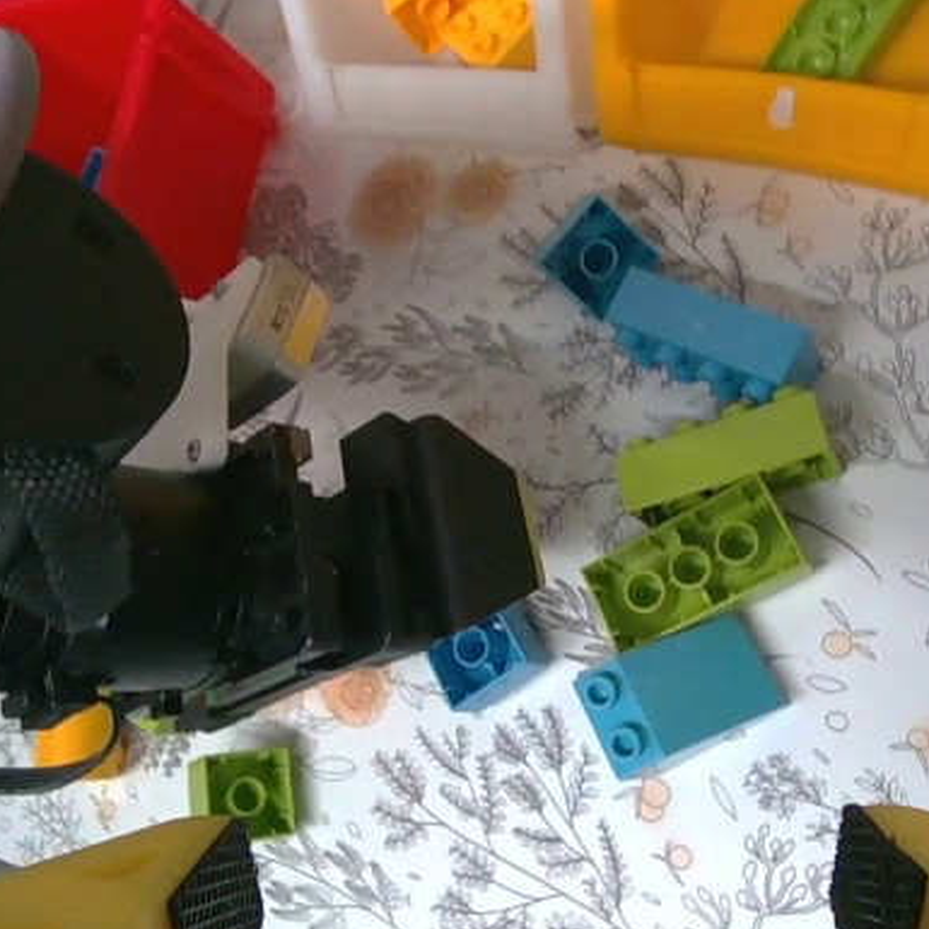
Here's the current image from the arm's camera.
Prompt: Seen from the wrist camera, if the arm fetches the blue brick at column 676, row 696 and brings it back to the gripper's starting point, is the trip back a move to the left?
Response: yes

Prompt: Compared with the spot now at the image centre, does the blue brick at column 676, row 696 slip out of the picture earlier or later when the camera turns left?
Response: earlier

